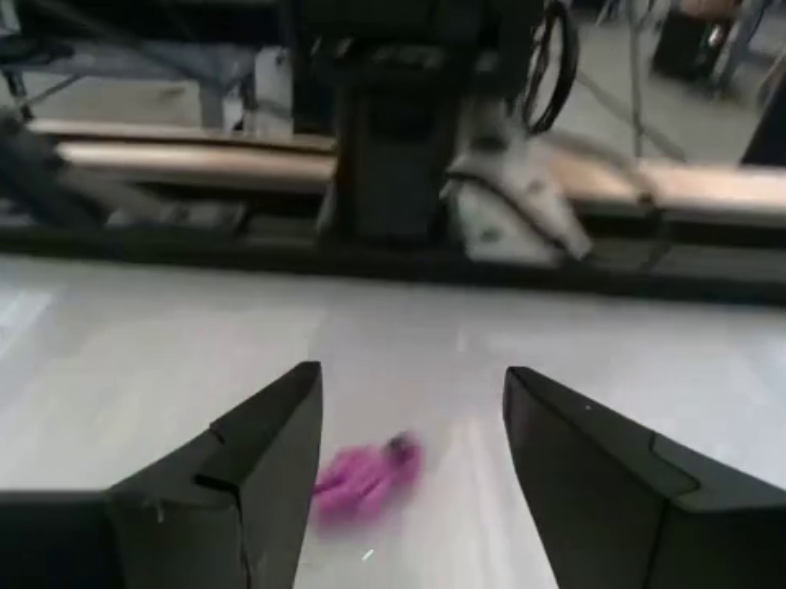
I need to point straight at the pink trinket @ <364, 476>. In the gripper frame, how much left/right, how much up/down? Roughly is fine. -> left: 1 cm and down: 5 cm
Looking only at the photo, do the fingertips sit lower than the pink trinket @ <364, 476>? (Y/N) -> N
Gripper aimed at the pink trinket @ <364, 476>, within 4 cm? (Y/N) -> N
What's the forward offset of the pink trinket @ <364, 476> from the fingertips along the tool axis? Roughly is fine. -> 3 cm
